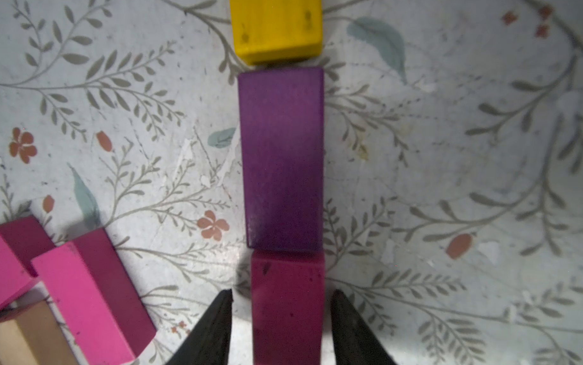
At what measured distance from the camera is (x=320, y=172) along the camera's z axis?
2.86 inches

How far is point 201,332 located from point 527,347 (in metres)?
0.127

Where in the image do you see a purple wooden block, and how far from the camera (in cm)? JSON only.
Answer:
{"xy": [281, 158], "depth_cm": 7.3}

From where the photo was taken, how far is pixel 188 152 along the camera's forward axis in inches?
3.64

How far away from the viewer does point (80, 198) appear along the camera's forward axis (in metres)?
0.103

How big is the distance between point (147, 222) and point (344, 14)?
117 mm

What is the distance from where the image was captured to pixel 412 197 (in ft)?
0.277

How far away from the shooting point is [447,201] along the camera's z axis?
84 millimetres

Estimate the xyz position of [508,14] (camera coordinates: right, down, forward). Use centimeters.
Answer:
(7.0, -5.0, 7.1)

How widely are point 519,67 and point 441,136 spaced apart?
3.0 cm

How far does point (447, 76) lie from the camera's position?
0.076m

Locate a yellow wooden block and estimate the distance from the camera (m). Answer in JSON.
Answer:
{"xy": [276, 26], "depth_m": 0.066}

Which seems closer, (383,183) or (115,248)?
(383,183)

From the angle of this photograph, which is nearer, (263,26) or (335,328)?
(263,26)

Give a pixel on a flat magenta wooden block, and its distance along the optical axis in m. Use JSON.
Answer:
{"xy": [288, 307], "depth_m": 0.082}

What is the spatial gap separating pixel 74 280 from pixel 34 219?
0.045 meters

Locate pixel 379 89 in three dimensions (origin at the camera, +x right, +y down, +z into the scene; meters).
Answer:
(0.032, -0.032, 0.079)

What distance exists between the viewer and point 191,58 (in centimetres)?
8.5

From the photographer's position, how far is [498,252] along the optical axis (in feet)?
0.279
